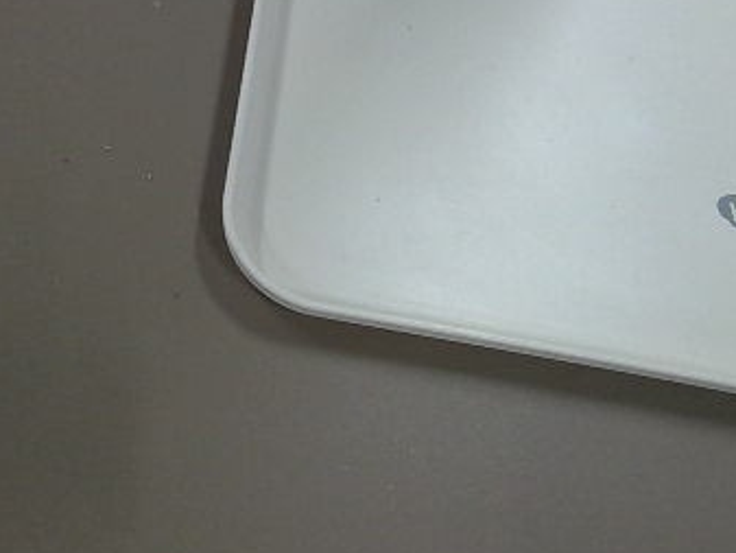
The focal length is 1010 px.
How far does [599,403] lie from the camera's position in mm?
351

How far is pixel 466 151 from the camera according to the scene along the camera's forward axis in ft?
1.238

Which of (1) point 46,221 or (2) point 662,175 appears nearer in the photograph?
(1) point 46,221

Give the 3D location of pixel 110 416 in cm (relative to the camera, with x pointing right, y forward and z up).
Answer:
(-7.7, 30.1, -4.2)

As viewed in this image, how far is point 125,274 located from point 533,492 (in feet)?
0.484

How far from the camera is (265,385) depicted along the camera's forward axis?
31.9 centimetres

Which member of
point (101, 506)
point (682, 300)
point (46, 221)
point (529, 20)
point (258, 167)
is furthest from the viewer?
point (529, 20)

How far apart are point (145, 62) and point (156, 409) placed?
0.420ft

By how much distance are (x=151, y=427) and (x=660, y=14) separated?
0.914 ft

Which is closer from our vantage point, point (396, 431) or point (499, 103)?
point (396, 431)

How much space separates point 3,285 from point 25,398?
37mm

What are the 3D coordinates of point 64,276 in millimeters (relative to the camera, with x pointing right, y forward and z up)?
(-96, 314, 0)

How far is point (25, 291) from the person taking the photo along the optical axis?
308 mm

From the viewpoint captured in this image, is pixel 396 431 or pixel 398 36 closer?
pixel 396 431

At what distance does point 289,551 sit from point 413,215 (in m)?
0.125

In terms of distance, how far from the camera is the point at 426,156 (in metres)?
0.371

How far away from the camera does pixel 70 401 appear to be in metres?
0.299

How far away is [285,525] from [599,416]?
0.115m

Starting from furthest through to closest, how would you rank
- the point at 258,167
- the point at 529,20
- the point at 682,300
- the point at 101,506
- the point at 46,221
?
the point at 529,20, the point at 682,300, the point at 258,167, the point at 46,221, the point at 101,506

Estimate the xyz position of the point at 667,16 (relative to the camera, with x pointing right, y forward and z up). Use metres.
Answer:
(0.126, 0.436, 0.110)

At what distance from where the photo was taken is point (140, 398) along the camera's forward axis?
0.305 m

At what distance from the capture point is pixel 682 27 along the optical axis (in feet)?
1.430

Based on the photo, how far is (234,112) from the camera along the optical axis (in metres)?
0.357
